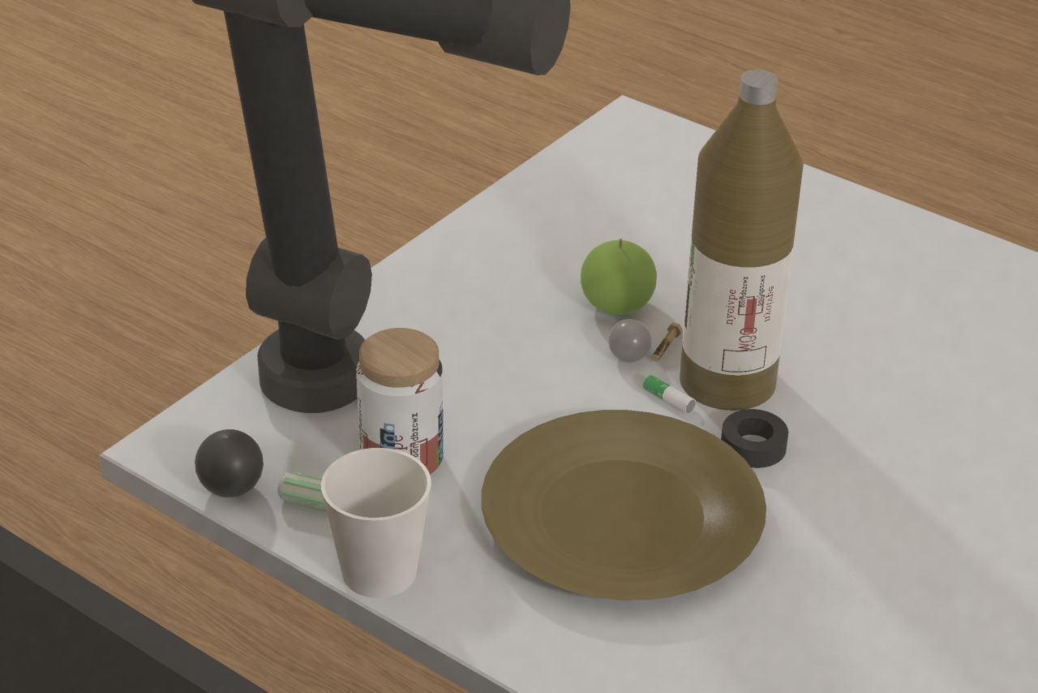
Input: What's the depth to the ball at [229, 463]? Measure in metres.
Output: 1.57 m
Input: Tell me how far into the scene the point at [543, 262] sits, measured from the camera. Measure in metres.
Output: 1.89 m
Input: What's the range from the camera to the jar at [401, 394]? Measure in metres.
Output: 1.56 m
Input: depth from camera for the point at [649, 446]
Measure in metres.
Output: 1.66 m
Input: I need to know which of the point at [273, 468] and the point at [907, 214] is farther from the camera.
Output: the point at [907, 214]
